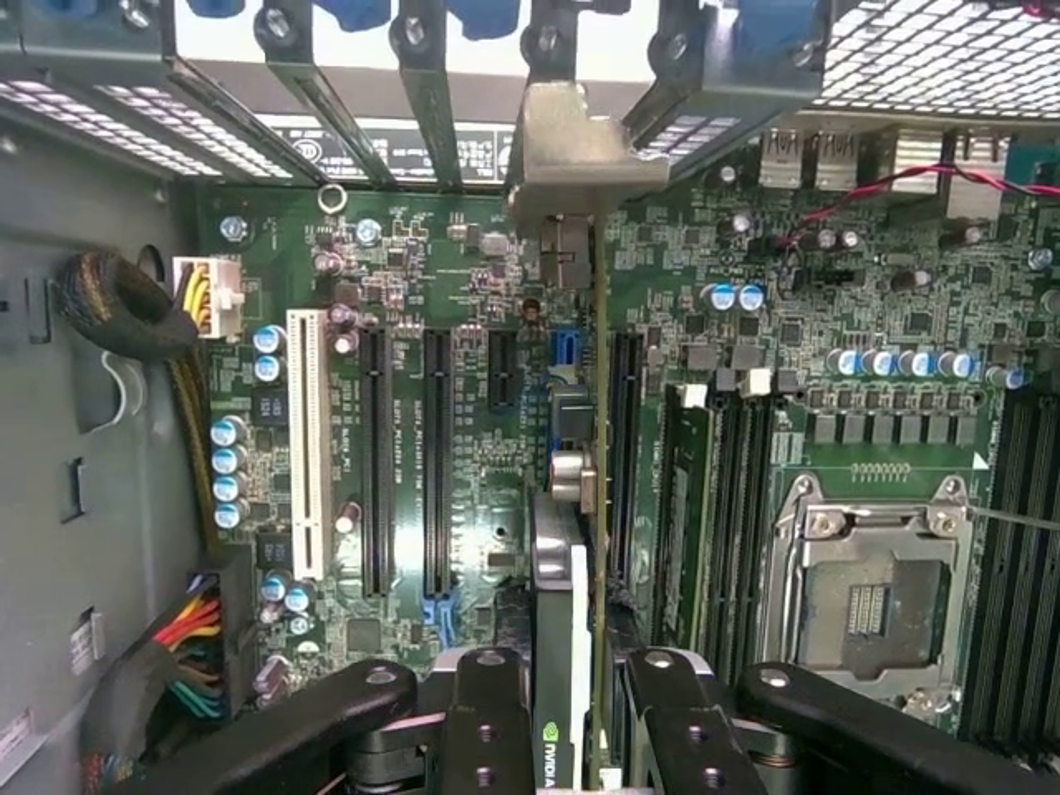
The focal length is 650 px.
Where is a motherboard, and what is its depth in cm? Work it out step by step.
Location: (812, 381)
Edge pixels: (216, 424), (993, 464)
Size in the image = sqrt((993 - 216)^2 + (464 - 424)^2) = 778 px
True size ≈ 26.9 cm
Distance = focal length * true size / size in the image = 650 * 26.9 / 778 = 22.5 cm
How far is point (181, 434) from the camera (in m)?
0.206
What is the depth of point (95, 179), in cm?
15.9
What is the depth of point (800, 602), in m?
0.234
